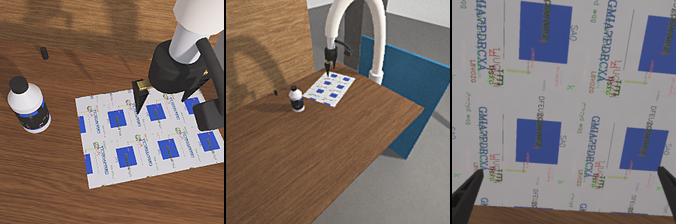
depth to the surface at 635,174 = 27.4 centimetres
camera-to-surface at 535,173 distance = 27.4 centimetres
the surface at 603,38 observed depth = 22.4 centimetres
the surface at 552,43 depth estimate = 22.6 centimetres
